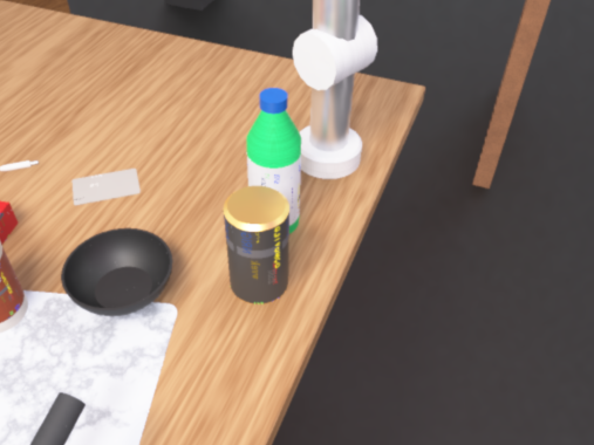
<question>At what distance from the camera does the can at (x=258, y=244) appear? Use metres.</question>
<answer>The depth is 0.580 m.</answer>
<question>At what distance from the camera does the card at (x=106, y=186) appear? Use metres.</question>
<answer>The depth is 0.786 m.</answer>
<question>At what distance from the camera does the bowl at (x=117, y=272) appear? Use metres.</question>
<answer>The depth is 0.673 m.</answer>
